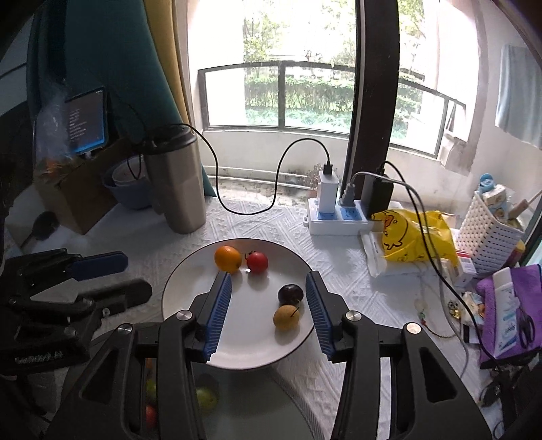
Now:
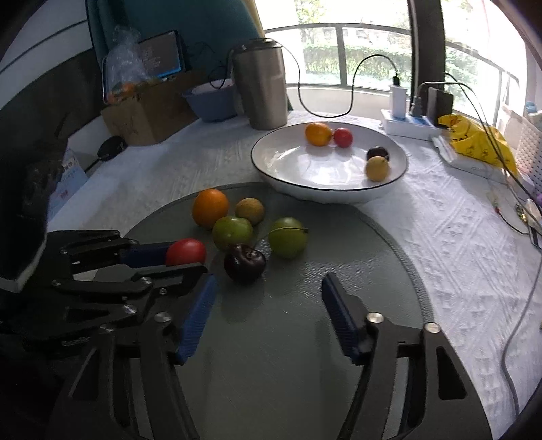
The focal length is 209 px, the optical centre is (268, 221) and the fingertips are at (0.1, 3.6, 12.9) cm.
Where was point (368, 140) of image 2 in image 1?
[284, 265]
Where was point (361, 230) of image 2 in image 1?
[266, 386]
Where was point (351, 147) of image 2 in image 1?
[265, 274]
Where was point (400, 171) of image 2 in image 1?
[309, 328]
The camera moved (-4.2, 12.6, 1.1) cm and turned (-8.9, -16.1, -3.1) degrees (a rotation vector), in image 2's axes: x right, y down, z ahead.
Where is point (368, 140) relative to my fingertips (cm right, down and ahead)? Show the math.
In image 1: (284, 265)
Lens distortion: too large to triangulate
Estimated depth ≈ 24.2 cm
Right of the camera ≈ 13.5 cm
Down from the camera ≈ -10.8 cm
Offset = (right, down, depth) - fingertips = (13.5, -10.8, 24.2) - (0.1, 3.6, 12.9) = (13.4, -14.4, 11.3) cm
If I closed now, would that point be between the fingertips? no
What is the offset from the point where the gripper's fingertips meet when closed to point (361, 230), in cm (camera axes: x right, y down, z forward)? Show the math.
In image 1: (266, 386)
Lens distortion: too large to triangulate
Estimated depth ≈ 16.4 cm
Right of the camera ≈ 7.9 cm
Down from the camera ≈ 0.8 cm
Offset = (right, down, depth) - fingertips = (7.9, 0.8, 16.4) - (0.1, 3.6, 12.9) = (7.8, -2.8, 3.5) cm
If I closed now, would that point be between the fingertips? no
